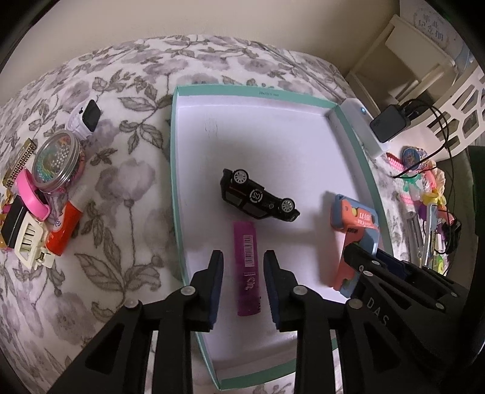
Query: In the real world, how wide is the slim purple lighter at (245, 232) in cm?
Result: 1.8 cm
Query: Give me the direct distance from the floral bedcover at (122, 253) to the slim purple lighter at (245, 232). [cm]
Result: 11.1 cm
